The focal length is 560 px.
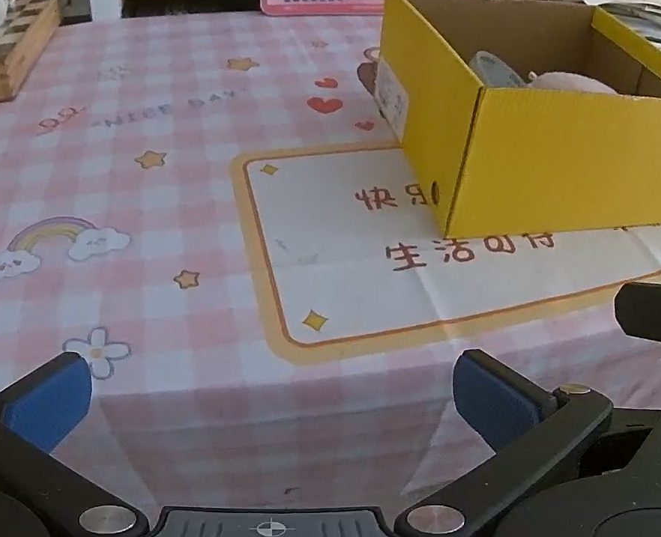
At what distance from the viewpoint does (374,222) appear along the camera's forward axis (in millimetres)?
398

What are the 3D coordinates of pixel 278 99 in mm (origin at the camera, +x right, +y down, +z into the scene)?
(-49, -163, 522)

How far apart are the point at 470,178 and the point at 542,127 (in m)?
0.058

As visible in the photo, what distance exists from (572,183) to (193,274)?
10.55 inches

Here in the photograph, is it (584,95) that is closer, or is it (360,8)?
(584,95)

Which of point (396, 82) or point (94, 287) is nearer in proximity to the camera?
point (94, 287)

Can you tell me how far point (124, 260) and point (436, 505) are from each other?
323 mm

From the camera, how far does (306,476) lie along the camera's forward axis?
34.9 cm

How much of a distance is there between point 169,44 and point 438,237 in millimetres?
427

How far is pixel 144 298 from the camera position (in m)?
0.329

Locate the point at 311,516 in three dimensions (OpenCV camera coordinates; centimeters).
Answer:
(-0.2, 3.0, 6.4)

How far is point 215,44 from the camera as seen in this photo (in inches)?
24.29

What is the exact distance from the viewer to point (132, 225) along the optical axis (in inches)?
14.82

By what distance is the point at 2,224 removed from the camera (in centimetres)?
36.4

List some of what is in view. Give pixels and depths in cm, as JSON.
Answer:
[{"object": "yellow cardboard box", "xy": [572, 153], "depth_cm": 35.2}]

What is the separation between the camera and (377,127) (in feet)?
1.632

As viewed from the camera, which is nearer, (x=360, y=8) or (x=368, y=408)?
(x=368, y=408)

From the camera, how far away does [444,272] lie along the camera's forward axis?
366 mm
